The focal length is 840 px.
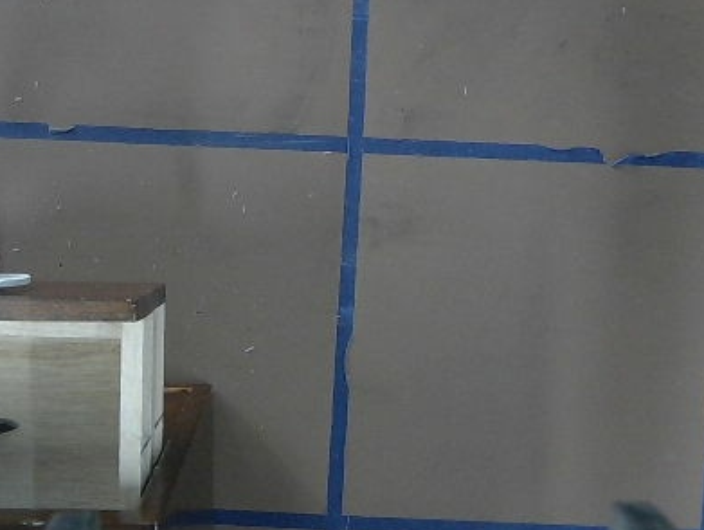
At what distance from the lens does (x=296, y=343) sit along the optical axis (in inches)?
20.72

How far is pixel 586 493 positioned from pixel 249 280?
25.3 cm

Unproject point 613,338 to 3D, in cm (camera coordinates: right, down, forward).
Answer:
(16.3, 4.5, 54.2)

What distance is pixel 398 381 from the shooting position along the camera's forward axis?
1.752 feet

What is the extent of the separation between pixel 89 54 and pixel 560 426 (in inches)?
14.76

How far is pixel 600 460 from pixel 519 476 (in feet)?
0.171

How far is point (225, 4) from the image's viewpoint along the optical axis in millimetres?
501

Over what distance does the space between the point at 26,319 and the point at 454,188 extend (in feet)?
0.918

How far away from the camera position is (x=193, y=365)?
1.715ft

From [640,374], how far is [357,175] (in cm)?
21.8

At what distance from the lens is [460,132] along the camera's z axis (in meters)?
0.521

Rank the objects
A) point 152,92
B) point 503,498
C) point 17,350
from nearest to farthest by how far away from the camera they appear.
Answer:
point 17,350
point 152,92
point 503,498

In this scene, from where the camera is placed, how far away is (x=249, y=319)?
52.3 cm

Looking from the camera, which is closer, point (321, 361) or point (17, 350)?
point (17, 350)

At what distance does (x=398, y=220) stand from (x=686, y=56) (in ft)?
0.668

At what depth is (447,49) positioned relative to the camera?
1.689 ft

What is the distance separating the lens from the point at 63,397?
346 mm

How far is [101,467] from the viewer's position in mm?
351

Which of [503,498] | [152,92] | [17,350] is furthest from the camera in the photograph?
[503,498]

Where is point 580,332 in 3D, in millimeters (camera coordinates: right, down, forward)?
(143, 42, 540)

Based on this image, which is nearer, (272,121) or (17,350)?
(17,350)

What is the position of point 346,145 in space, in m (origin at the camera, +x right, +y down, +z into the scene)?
(-0.003, -0.074, 0.516)
